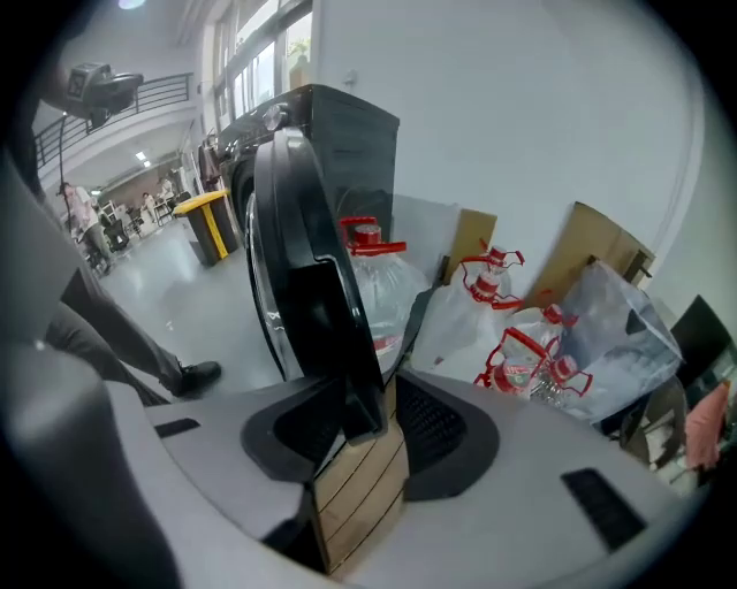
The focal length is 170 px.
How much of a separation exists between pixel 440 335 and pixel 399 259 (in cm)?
30.2

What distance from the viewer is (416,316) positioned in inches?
36.70

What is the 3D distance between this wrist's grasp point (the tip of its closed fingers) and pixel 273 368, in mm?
765

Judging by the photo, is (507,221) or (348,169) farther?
(507,221)

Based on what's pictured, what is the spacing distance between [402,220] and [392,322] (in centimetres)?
65.9

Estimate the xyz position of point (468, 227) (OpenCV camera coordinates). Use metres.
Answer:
(0.540, -0.349, 0.890)

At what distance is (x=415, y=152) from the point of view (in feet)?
2.778

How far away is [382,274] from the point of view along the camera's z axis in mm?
419

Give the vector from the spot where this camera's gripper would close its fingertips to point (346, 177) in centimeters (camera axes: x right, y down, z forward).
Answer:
(-7.3, -38.3, 35.8)

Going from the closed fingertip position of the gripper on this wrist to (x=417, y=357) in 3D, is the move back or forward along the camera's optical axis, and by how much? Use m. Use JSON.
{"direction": "forward", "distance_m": 0.599}

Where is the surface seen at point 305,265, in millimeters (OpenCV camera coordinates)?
(-34, -12, 85)

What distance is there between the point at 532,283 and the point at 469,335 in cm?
82.1

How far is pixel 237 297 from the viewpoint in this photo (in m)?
0.977

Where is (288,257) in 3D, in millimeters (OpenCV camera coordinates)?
(-43, -16, 84)

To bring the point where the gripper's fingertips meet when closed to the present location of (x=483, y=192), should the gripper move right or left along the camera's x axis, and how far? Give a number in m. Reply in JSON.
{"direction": "right", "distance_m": 0.598}

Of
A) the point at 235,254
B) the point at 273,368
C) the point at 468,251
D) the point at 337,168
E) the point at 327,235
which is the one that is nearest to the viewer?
the point at 327,235

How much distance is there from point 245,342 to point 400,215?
1.049 meters

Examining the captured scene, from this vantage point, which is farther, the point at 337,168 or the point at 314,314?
the point at 337,168

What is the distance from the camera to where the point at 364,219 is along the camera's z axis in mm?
487

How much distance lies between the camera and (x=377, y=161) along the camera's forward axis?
0.564 meters

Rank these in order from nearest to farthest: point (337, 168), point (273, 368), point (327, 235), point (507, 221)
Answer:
point (327, 235) → point (337, 168) → point (273, 368) → point (507, 221)

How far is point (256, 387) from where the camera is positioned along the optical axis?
1.965 ft

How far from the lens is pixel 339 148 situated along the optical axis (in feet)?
1.263

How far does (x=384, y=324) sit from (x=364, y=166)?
0.515 meters

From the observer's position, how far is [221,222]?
1172 mm

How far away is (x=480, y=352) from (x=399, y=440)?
477 millimetres

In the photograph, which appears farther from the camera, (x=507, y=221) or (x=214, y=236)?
(x=214, y=236)
